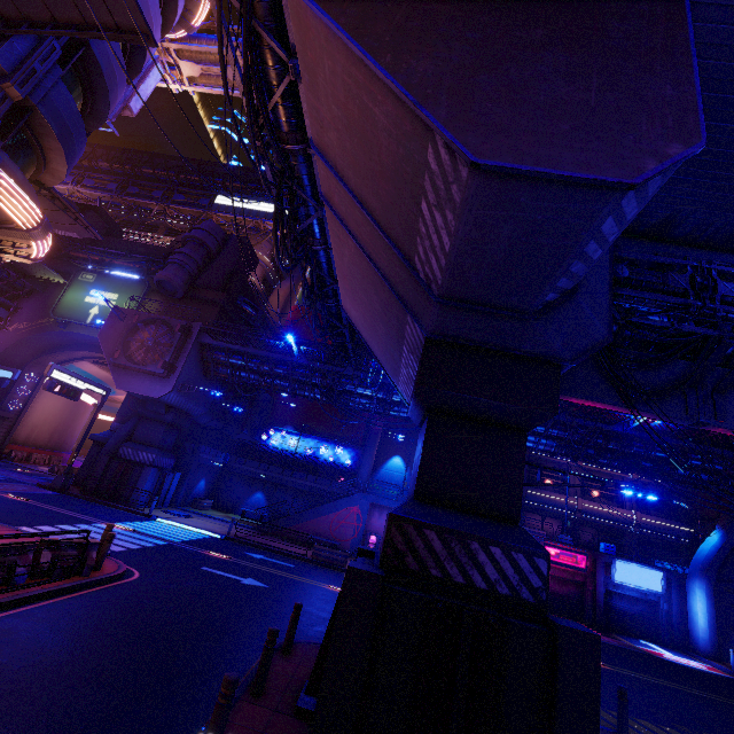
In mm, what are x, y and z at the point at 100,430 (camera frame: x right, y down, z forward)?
(-53993, 12889, 74312)

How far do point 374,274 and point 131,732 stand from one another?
30.7ft

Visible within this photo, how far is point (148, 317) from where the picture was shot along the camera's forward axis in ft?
87.8

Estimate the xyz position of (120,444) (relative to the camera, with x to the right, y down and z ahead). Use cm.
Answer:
(-1818, 572, 2712)

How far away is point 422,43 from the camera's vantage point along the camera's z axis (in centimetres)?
482

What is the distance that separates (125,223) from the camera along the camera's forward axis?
6519cm

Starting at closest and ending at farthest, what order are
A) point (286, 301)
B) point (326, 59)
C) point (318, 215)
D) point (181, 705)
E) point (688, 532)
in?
point (326, 59) → point (181, 705) → point (318, 215) → point (688, 532) → point (286, 301)

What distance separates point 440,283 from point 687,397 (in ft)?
33.5

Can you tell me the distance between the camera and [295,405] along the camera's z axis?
4497cm

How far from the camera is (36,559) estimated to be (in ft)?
31.3

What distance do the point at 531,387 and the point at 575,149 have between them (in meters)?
4.79

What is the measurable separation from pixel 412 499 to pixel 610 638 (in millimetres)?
25415

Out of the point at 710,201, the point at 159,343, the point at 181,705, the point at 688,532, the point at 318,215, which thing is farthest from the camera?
the point at 688,532

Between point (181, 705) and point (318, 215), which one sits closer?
point (181, 705)

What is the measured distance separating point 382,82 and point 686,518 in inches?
1741

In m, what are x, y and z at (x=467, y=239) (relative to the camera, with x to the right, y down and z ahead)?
(1.42, -1.80, 5.18)

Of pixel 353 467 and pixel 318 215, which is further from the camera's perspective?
pixel 353 467

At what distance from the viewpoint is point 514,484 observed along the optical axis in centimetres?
750

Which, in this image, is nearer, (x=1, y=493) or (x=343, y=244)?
(x=343, y=244)

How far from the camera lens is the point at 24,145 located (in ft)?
36.7

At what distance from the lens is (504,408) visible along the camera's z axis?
7.70 m

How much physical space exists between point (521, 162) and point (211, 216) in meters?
63.6

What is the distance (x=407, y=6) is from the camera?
5141mm
